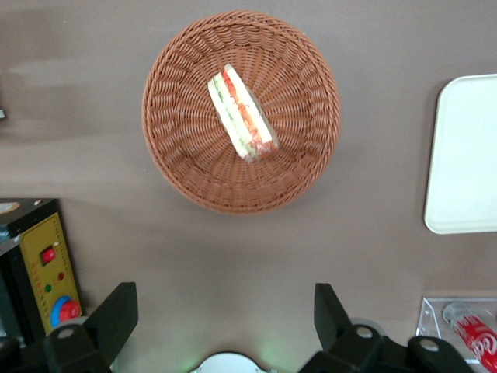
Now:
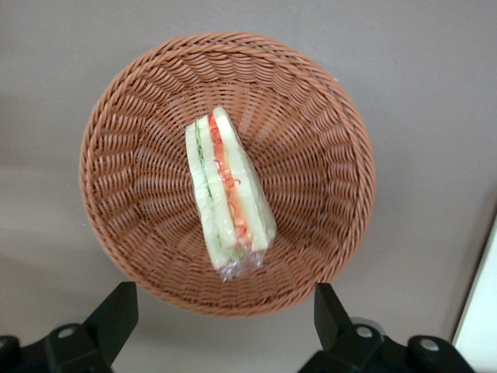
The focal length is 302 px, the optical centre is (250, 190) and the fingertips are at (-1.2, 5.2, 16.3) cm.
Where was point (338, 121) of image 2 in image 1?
[307, 59]
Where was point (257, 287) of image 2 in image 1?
[272, 191]
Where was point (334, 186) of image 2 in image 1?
[314, 108]
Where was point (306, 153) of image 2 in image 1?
[291, 88]
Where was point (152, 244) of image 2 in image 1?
[195, 173]
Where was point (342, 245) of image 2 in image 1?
[325, 146]
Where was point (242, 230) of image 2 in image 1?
[254, 132]
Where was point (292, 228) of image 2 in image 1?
[291, 145]
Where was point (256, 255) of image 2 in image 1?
[266, 146]
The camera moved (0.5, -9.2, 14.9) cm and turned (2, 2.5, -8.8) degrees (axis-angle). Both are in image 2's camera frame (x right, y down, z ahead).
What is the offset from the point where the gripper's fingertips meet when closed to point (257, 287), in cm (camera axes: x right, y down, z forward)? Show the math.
Match in image 1: (272, 191)
Lens distortion: small
Corrected for the turn = (272, 191) rotated by (-2, -2.5, 8.8) degrees = (258, 204)
Parallax in y = 204 - 287 = -83 px
Pixels from centre = 204 - 190 = 14 px
Depth = (focal length * move down - pixels from centre * move ahead) / parallax = (302 * (-9.2) - 14 * 14.9) / (-83) = (-2778.4 - 208.6) / (-83) = -2987 / (-83) = 36.0 cm
Right of the camera = (x - centre x) * depth / focal length = (257 - 250) * 36.0 / 302 = 0.8 cm
Down from the camera = (y - centre y) * depth / focal length = (287 - 190) * 36.0 / 302 = 11.6 cm
From the fingertips = (right, down, depth) - fingertips = (0.8, 11.6, 36.0) - (-1.2, 5.2, 16.3) = (2.0, 6.4, 19.7) cm
Between the fingers? no
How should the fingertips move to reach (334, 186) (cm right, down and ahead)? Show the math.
Match in image 1: (314, 108)
Lens distortion: small
Corrected for the turn = (314, 108) rotated by (-2, -2.5, 8.8) degrees = (311, 129)
Parallax in y = 129 - 186 = -57 px
Pixels from centre = 129 - 190 = -61 px
Depth = (focal length * move down - pixels from centre * move ahead) / parallax = (302 * (-9.2) - (-61) * 14.9) / (-57) = (-2778.4 - (-908.9)) / (-57) = -1869.5 / (-57) = 32.8 cm
Right of the camera = (x - centre x) * depth / focal length = (334 - 250) * 32.8 / 302 = 9.1 cm
Down from the camera = (y - centre y) * depth / focal length = (186 - 190) * 32.8 / 302 = -0.4 cm
From the fingertips = (right, down, depth) - fingertips = (9.1, -0.4, 32.8) - (-1.2, 5.2, 16.3) = (10.3, -5.6, 16.5) cm
Between the fingers? no
